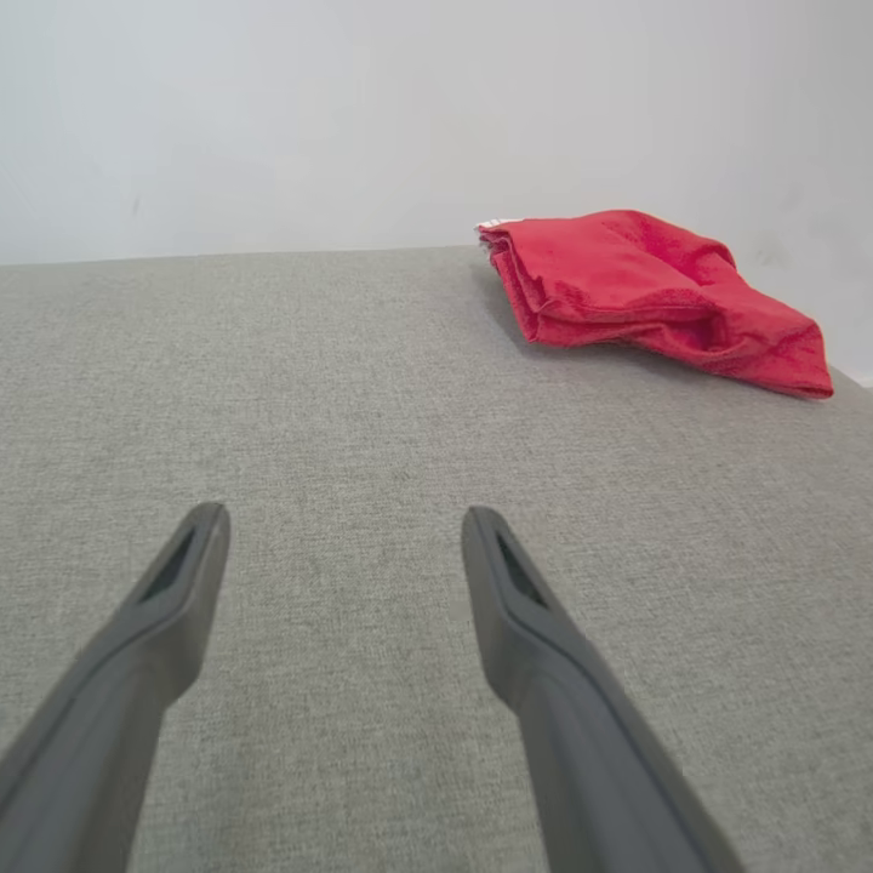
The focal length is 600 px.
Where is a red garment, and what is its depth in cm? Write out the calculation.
Pixel: (614, 277)
Edges: (491, 257), (816, 324)
Apparent size = √((816 − 491)² + (324 − 257)²) = 332 px
Physical size ≈ 15.9 cm
Depth = focal length × physical size / apparent size = 600 × 15.9 / 332 = 28.7 cm
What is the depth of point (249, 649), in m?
0.172
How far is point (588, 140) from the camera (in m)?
0.605
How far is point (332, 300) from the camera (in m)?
0.348
